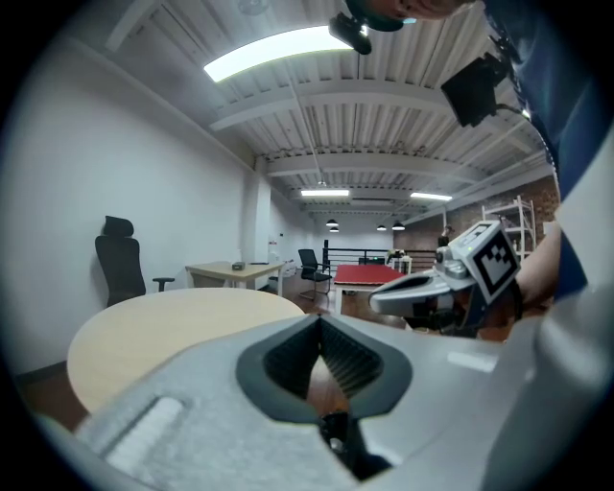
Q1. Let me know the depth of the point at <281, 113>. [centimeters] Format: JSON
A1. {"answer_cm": 150}

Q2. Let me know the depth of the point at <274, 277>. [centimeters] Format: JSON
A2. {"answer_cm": 288}

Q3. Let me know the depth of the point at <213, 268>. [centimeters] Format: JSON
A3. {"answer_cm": 144}

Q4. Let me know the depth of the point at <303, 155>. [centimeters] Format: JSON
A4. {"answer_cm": 246}

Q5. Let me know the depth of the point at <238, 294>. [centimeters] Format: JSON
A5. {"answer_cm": 78}

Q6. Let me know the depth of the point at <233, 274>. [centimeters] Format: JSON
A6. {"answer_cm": 124}

